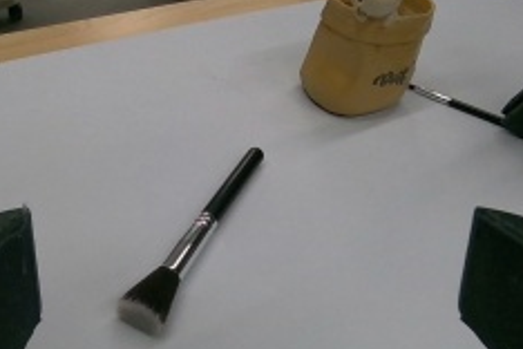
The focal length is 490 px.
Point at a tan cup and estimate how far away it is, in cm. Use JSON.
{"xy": [367, 52], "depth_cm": 33.4}
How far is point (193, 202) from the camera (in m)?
0.296
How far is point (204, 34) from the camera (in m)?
0.460
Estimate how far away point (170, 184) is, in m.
0.306
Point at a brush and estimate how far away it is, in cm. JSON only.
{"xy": [193, 240], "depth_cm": 26.0}
